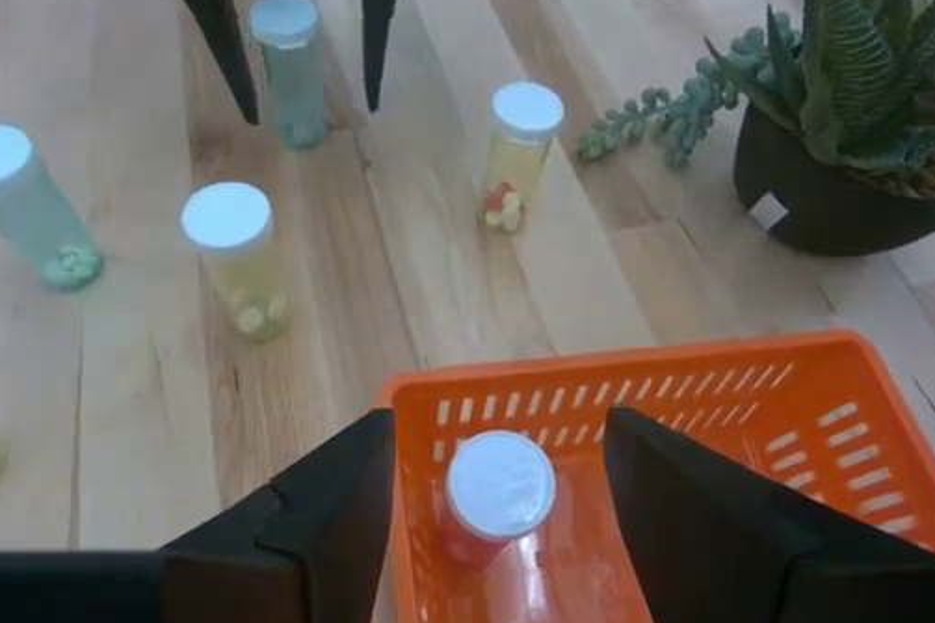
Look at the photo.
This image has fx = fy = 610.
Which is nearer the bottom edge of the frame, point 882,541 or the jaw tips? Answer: Point 882,541 is nearer the bottom of the frame than the jaw tips.
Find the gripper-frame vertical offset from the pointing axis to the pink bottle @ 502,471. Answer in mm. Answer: The up/down offset of the pink bottle @ 502,471 from the tool axis, in gripper coordinates, is 29 mm down.
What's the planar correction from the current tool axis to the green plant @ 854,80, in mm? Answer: Move the gripper 128 mm to the right and 63 mm up.
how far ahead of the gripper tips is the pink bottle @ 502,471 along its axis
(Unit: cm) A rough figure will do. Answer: About 3 cm, forward only.
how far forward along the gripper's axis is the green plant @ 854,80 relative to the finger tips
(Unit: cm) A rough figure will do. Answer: 12 cm in the pointing direction.
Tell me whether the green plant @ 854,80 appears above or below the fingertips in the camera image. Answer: The green plant @ 854,80 appears above the fingertips in the camera image.
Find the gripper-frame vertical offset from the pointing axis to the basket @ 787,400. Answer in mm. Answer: For the arm to point straight at the basket @ 787,400, its up/down shift in the gripper's frame is 40 mm down.
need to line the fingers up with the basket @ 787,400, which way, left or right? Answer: Right for the basket @ 787,400.
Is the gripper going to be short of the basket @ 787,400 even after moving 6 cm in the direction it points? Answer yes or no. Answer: Yes.
